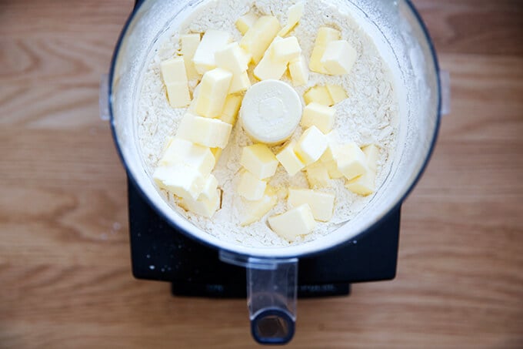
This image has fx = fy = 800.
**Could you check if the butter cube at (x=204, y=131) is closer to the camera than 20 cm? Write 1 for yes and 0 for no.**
0

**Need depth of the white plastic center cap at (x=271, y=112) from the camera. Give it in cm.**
53.3

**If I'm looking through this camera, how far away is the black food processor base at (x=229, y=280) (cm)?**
58.6

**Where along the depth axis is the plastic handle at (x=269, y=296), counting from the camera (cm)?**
54.0

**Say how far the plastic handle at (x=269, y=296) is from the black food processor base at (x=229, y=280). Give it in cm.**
5.5

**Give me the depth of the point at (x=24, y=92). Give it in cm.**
66.3

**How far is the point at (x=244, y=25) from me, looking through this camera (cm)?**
54.8

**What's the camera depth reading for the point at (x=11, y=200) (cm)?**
66.6

